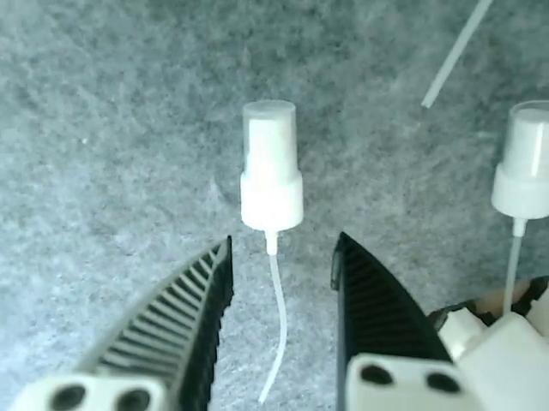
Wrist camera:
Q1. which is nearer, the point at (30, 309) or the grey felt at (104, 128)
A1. grey felt at (104, 128)

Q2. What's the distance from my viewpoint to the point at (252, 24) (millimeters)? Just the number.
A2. 120

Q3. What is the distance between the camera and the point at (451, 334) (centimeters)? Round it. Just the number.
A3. 20

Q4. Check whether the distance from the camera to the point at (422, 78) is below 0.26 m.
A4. Yes.

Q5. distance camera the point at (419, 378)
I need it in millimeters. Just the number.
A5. 73

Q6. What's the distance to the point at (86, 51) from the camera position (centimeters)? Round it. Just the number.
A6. 12

